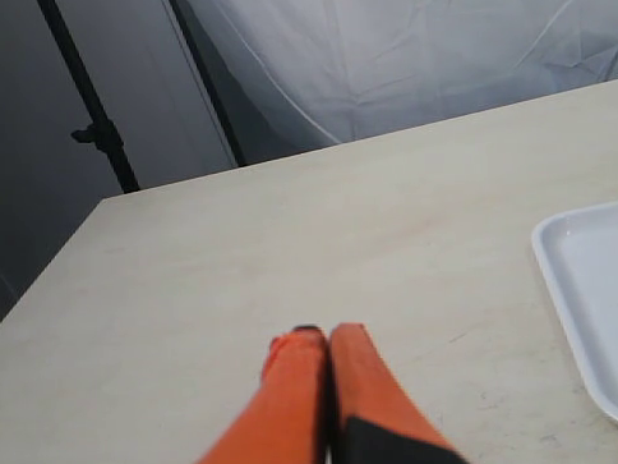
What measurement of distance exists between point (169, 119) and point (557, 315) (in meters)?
0.83

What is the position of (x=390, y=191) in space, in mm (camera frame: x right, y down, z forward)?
(79, -40, 610)

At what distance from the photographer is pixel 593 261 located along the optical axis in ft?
1.42

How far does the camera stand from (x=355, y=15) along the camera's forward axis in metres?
0.77

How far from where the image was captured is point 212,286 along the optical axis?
0.55 metres

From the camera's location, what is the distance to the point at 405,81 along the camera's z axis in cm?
81.0

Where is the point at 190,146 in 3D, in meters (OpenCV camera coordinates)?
(-0.207, -0.150, 1.101)

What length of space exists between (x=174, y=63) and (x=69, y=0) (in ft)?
0.63

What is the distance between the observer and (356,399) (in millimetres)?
89

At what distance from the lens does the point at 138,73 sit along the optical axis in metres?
1.05

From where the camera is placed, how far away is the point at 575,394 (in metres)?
0.35

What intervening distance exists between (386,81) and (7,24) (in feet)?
2.21

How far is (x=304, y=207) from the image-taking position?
63.1cm

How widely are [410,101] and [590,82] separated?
0.736ft

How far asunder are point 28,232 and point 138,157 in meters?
0.36

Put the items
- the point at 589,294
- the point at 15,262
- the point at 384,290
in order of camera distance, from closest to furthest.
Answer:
1. the point at 589,294
2. the point at 384,290
3. the point at 15,262

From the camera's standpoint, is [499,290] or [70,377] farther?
[70,377]

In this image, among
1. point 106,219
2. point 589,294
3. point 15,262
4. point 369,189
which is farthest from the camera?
point 15,262

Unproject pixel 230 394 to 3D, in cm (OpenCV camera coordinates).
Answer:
(-5.3, 10.9, 42.9)

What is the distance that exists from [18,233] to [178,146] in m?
0.46

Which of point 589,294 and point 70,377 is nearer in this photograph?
point 589,294

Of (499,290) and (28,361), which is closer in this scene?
(499,290)

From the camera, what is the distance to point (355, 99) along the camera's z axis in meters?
0.83
